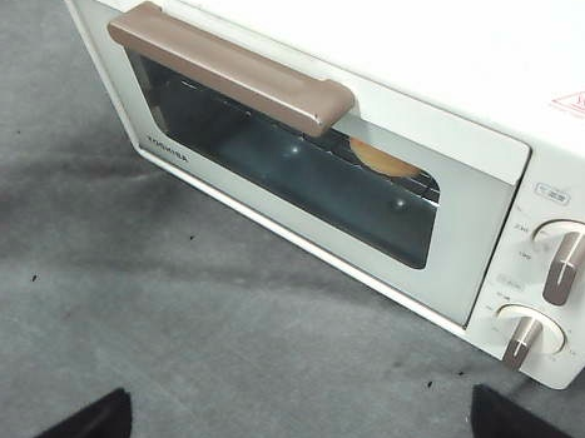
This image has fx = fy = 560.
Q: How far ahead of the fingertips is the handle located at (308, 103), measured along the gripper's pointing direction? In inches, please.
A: Approx. 6.1 in
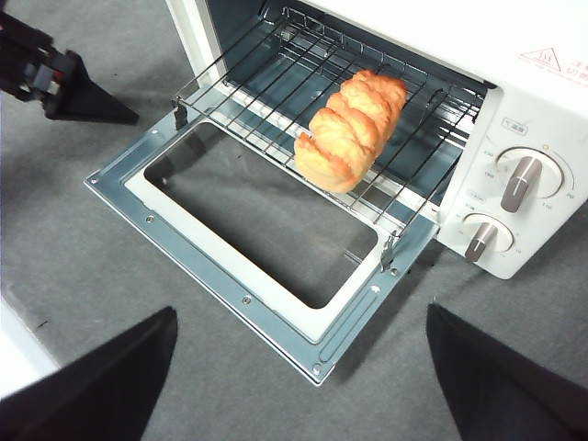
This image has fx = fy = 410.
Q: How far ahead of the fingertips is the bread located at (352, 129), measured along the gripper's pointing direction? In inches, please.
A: Approx. 8.4 in
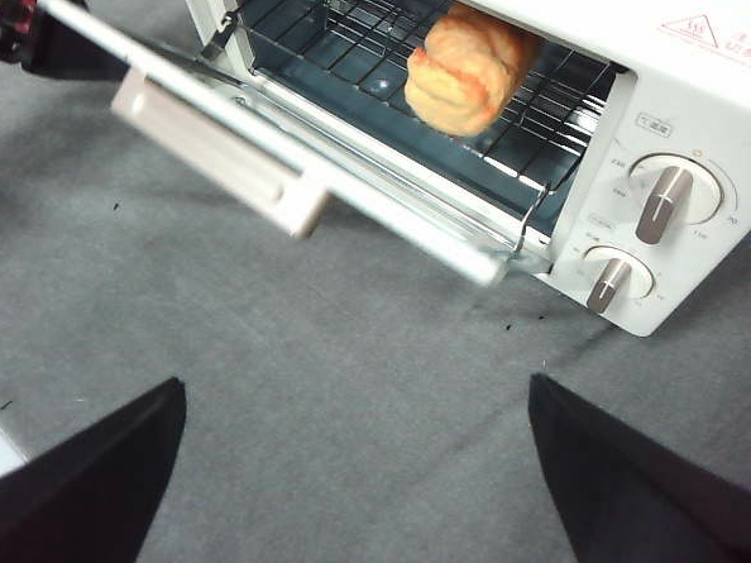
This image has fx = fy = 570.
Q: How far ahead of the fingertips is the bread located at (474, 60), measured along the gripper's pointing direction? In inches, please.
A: Approx. 7.6 in
